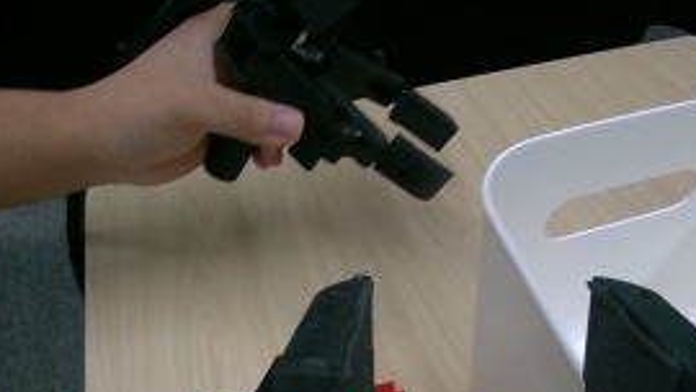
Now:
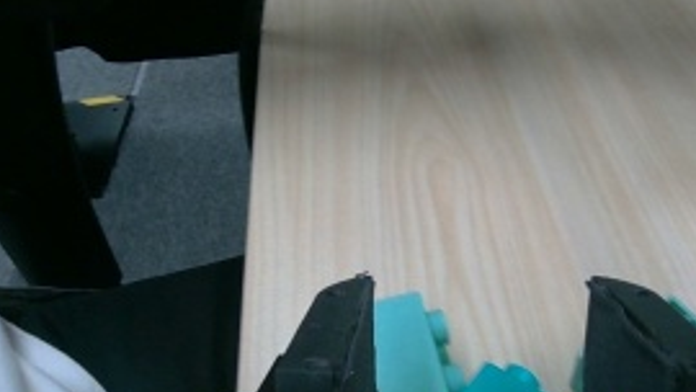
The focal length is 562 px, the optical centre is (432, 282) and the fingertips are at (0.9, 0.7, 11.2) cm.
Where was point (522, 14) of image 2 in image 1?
[274, 205]
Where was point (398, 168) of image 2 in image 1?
[187, 337]
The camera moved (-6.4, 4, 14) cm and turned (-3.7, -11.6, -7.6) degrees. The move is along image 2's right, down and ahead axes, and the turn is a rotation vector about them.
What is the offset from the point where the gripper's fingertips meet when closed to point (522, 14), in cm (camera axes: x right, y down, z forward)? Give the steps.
Match in image 1: (274, 205)
Lens distortion: small
With the camera's turn undone = (274, 205) rotated by (3.7, 11.6, 7.6) degrees = (404, 158)
Disparity in y = 158 - 14 = 144 px
Pixels from centre = 158 - 282 = -124 px
Depth = (focal length * move down - pixels from centre * move ahead) / disparity = (562 * 4 - (-124) * 14) / 144 = (2248 - (-1736)) / 144 = 3984 / 144 = 27.7 cm
Right of the camera = (x - centre x) * depth / focal length = (522 - 432) * 27.7 / 562 = 4.4 cm
Down from the camera = (y - centre y) * depth / focal length = (14 - 282) * 27.7 / 562 = -13.2 cm
From the fingertips = (right, down, depth) - fingertips = (4.4, -13.2, 27.7) - (0.9, 0.7, 11.2) = (3.5, -13.9, 16.5) cm
Is that point where the fingertips would close? no
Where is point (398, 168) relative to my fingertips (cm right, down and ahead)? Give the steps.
Match in image 1: (187, 337)
Lens distortion: small
With the camera's turn undone = (187, 337) rotated by (3.7, 11.6, 7.6) degrees = (311, 275)
Disparity in y = 275 - 168 = 107 px
Pixels from centre = 275 - 282 = -7 px
Depth = (focal length * move down - pixels from centre * move ahead) / disparity = (562 * 4 - (-7) * 14) / 107 = (2248 - (-98)) / 107 = 2346 / 107 = 21.9 cm
Right of the camera = (x - centre x) * depth / focal length = (398 - 432) * 21.9 / 562 = -1.3 cm
Down from the camera = (y - centre y) * depth / focal length = (168 - 282) * 21.9 / 562 = -4.4 cm
From the fingertips = (right, down, depth) - fingertips = (-1.3, -4.4, 21.9) - (0.9, 0.7, 11.2) = (-2.2, -5.1, 10.7) cm
Is that point where the fingertips would close? no
